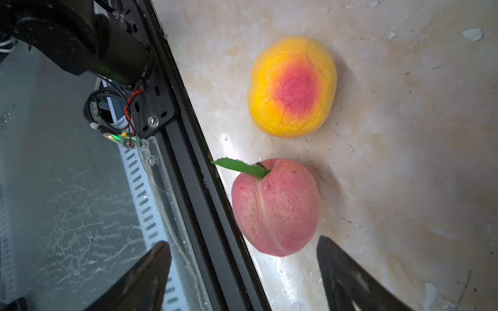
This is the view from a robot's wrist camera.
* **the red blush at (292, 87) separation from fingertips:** 10.2 centimetres
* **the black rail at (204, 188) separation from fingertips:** 13.9 centimetres
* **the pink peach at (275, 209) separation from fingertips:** 3.7 centimetres
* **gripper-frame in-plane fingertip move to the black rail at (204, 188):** left: 5.2 centimetres / down: 5.2 centimetres
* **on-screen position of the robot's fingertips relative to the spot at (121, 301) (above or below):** above
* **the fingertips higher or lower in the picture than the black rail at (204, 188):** lower
